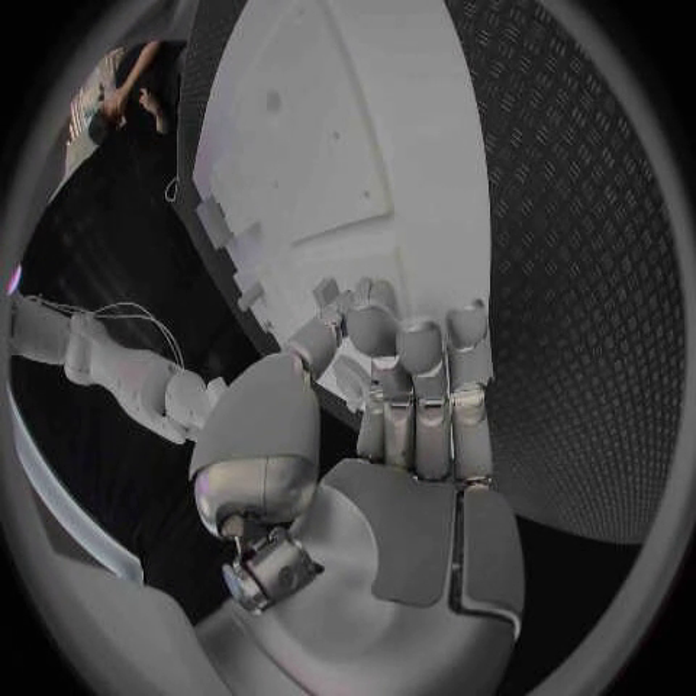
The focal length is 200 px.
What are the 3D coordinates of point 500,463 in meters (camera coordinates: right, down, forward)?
(0.163, 0.100, 0.164)

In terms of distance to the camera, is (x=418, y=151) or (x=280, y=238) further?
(x=280, y=238)

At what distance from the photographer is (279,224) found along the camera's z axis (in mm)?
165

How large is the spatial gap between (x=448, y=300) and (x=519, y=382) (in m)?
0.071

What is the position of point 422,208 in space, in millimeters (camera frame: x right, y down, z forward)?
(38, -60, 91)

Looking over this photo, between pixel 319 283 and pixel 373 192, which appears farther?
pixel 319 283

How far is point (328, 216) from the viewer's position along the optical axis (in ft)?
0.393

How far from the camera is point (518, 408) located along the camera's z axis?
0.384 feet

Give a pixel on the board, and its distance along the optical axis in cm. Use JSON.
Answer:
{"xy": [334, 132], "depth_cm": 8.3}

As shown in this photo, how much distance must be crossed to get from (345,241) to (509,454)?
22.0 centimetres

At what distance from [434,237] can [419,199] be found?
1.8 cm

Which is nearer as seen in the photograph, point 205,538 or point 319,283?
point 319,283

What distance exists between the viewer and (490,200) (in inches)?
2.75

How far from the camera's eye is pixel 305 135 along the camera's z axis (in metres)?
0.092

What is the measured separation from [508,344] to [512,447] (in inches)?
4.11

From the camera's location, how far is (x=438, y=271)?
0.348 feet

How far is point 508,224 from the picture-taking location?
6.9cm

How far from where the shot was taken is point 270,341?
473 mm
